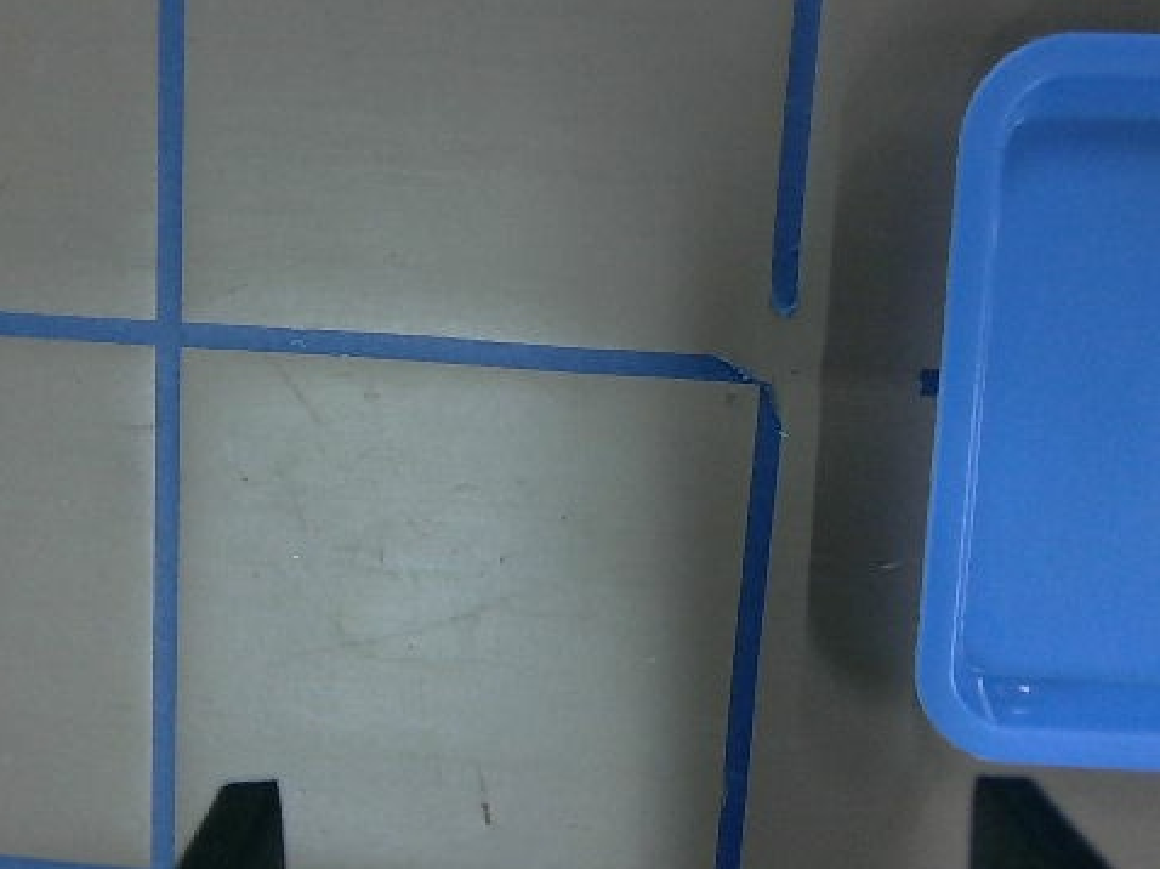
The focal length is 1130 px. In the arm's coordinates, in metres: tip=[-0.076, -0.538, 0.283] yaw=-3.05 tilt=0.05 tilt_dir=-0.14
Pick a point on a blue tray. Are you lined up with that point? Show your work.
Blue tray: pixel (1112, 625)
Where the gripper would land: (619, 458)
Gap right in the picture: about 0.192 m
Gap up in the picture: about -0.070 m
Picture right, in the arm's axes = (cos(yaw), sin(yaw)) = (cos(-3.05), sin(-3.05)) = (-0.996, -0.091)
Picture up, in the arm's axes = (-sin(yaw), cos(yaw)) = (0.091, -0.996)
Move = gap right * picture right + gap up * picture up = 0.192 * (-0.996, -0.091) + (-0.070) * (0.091, -0.996) = (-0.198, 0.052) m
Goal = tip + move = (-0.076, -0.538) + (-0.198, 0.052) = (-0.274, -0.486) m
Distance to move = sqrt((-0.198)^2 + 0.052^2) = 0.205 m
Lined up (within 0.02 m)? 0.205 >= 0.02, so no
